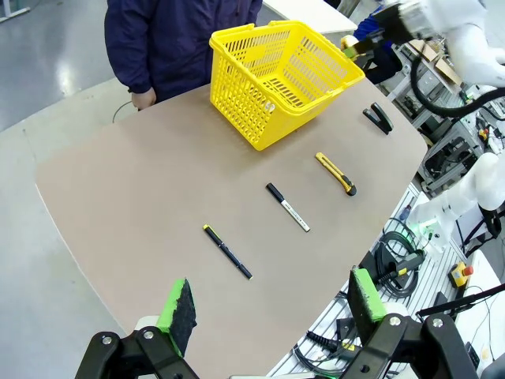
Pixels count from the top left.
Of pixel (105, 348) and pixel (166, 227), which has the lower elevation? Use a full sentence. The one that's lower is pixel (166, 227).
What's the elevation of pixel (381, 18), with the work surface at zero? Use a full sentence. Relative to the work surface, the height of pixel (381, 18) is 14.6 inches.
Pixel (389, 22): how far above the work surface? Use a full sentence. Relative to the work surface, the height of pixel (389, 22) is 14.8 inches.
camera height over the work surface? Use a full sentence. The camera is 20.1 inches above the work surface.
